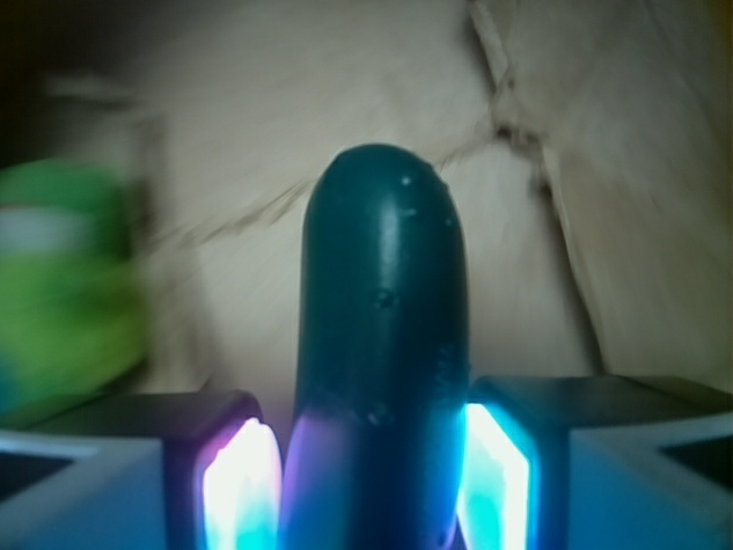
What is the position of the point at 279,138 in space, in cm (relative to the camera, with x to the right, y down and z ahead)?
(-2.5, -4.0, 11.0)

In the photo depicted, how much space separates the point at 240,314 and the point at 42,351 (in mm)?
49

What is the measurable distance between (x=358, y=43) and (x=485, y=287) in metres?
0.078

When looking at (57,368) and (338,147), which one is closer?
(57,368)

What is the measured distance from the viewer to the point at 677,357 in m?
0.094

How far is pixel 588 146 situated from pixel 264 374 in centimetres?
10.9

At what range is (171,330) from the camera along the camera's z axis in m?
0.102

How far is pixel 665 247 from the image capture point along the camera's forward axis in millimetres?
97

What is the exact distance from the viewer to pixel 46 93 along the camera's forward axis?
0.111 metres

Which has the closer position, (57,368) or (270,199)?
(57,368)

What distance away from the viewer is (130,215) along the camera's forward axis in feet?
0.348

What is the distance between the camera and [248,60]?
11.0 centimetres

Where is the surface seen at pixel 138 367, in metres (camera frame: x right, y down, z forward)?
(-0.061, 0.025, 0.097)

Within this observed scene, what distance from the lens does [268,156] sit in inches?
4.34

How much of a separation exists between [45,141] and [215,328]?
84mm

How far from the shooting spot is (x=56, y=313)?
8.2 cm

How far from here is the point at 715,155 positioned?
96 millimetres

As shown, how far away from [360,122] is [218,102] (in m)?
0.044

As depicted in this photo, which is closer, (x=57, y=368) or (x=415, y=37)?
(x=57, y=368)

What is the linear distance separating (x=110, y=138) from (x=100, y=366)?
0.069m

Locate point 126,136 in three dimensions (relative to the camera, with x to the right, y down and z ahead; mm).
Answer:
(-72, -42, 109)
